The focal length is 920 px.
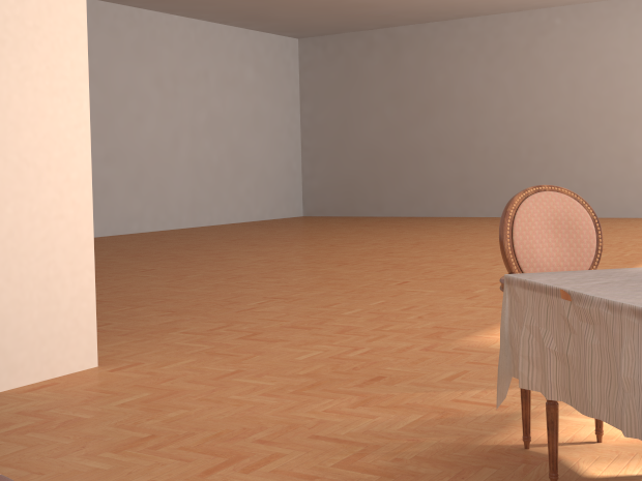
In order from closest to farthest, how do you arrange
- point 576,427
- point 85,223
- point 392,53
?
point 576,427 < point 85,223 < point 392,53

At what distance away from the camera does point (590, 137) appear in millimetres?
17276

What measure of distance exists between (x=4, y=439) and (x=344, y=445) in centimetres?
132

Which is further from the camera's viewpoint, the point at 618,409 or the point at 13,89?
the point at 13,89

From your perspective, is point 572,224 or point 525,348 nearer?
point 525,348

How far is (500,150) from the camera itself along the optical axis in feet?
59.8

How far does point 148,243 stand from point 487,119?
792 centimetres

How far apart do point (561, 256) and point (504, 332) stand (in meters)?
0.67

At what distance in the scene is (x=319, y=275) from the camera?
8877 mm

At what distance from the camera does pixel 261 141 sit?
1931 cm

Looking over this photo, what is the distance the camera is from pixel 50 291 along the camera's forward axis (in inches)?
180

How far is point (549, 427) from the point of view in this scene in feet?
9.55

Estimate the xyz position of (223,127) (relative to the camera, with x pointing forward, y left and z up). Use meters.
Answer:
(18.18, 1.95, 2.25)

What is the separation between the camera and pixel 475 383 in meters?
4.34

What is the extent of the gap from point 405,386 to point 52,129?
2.14 metres

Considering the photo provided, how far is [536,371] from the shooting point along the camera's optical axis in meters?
2.62

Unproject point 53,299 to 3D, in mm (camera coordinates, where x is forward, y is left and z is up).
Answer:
(4586, 1347, -297)

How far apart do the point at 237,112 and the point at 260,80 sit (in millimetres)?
1108

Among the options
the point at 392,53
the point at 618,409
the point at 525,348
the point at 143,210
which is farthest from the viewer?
the point at 392,53

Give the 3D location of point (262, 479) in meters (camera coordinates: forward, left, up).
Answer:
(3.04, 0.19, -0.78)

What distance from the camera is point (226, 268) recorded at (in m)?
9.75

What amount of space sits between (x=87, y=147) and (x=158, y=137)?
473 inches

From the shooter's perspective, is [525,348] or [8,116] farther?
[8,116]
